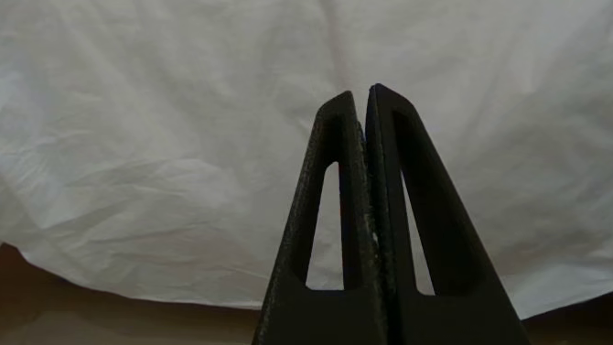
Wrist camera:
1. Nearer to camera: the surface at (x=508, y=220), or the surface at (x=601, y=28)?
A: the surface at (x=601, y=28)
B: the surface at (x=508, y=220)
A: the surface at (x=601, y=28)
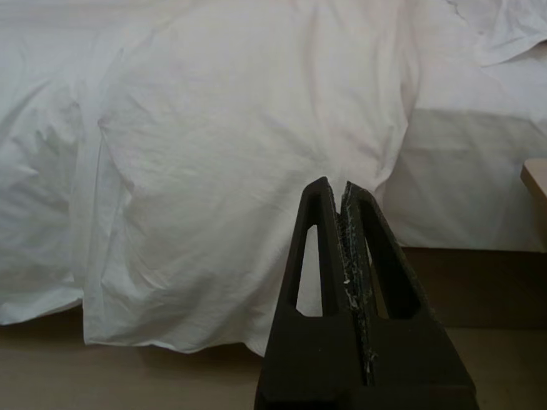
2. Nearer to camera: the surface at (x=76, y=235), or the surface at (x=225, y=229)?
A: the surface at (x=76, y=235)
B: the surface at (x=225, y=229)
B: the surface at (x=225, y=229)
